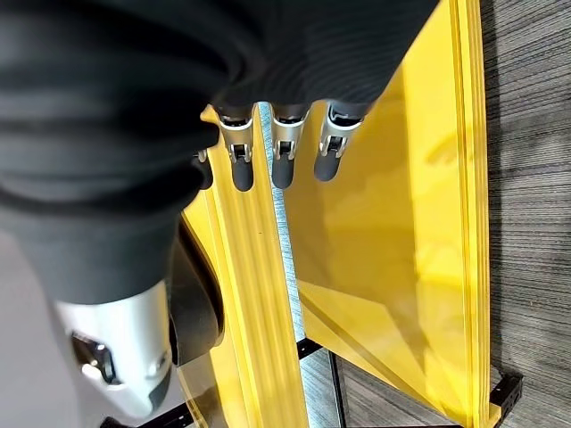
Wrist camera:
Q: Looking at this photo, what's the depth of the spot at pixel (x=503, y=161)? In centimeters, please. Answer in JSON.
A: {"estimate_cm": 43.3}
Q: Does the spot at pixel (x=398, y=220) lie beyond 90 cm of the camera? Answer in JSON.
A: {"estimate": false}
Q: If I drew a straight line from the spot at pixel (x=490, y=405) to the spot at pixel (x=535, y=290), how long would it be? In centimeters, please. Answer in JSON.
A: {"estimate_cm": 18.7}
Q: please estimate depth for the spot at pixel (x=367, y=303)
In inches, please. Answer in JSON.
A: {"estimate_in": 20.1}
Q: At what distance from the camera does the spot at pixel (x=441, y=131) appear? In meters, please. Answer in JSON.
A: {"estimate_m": 0.343}
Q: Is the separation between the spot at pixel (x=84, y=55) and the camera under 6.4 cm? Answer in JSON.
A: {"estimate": true}
